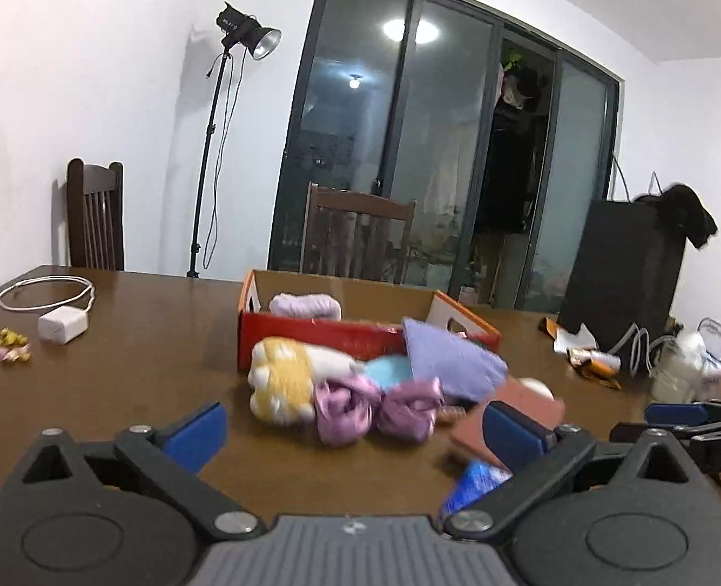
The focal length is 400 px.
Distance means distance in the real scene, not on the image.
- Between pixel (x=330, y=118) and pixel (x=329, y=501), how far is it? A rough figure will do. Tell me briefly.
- Roughly 2.1 meters in a straight line.
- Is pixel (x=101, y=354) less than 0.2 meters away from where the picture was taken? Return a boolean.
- False
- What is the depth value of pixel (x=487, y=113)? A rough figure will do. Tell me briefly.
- 2.2 meters from the camera.
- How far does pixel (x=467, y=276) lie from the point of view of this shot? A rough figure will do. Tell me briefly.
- Looks like 2.7 meters.
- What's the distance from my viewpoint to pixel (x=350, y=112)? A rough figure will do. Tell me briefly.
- 2.1 meters from the camera.
